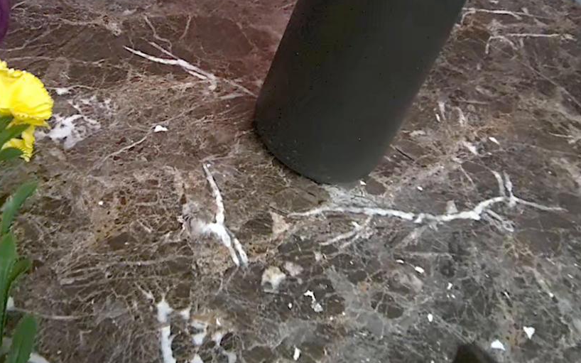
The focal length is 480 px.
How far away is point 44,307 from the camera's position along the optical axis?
0.776 ft

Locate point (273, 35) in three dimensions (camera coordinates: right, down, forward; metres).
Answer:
(-0.017, -0.130, 0.438)

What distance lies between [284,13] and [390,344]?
0.30 m

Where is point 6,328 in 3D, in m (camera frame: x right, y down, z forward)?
(-0.137, 0.066, 0.224)

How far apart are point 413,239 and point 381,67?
12.3 cm

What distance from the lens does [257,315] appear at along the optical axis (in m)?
0.28

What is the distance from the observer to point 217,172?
1.060 feet

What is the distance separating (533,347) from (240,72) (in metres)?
0.26

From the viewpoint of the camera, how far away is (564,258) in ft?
1.26

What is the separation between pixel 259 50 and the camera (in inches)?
16.51

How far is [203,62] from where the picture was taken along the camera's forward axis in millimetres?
384

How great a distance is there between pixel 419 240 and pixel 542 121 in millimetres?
222

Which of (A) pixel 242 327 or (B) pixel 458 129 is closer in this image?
(A) pixel 242 327

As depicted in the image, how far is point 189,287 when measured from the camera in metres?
0.27

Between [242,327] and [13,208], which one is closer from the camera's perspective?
[13,208]

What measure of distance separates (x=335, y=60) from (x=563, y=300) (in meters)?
0.22

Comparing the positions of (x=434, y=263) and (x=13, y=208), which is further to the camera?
(x=434, y=263)

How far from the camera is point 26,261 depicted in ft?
0.78

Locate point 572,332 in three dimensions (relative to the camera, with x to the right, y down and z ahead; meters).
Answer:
(0.172, 0.084, 0.347)

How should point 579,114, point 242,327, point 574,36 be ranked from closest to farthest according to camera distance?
point 242,327
point 579,114
point 574,36

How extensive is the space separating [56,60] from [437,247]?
30.0 centimetres

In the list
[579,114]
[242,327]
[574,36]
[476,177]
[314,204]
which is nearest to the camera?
[242,327]

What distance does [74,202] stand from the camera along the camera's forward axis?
27.4 centimetres
